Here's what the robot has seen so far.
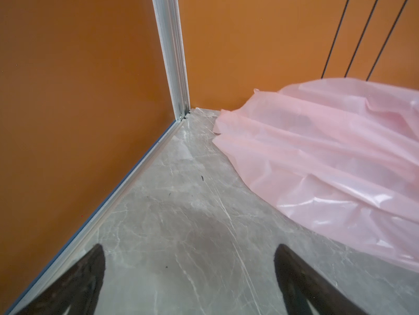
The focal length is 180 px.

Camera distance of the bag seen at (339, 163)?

224 mm

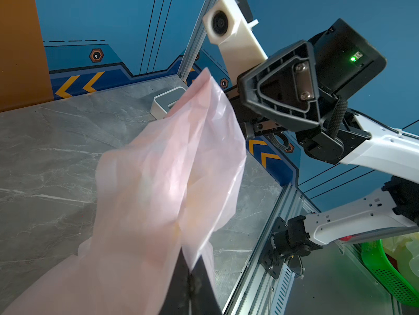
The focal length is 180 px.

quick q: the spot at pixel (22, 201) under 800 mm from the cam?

yep

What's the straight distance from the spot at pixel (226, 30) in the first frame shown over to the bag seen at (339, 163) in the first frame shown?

339 mm

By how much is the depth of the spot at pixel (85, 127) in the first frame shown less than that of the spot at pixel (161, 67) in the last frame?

506 mm

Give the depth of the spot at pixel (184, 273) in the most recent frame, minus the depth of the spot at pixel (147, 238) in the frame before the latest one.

-179 mm

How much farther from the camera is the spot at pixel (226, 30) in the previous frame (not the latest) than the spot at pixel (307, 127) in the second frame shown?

241 mm

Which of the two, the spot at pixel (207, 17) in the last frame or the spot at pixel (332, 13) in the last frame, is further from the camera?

the spot at pixel (332, 13) in the last frame

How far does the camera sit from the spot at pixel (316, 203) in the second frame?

839 mm

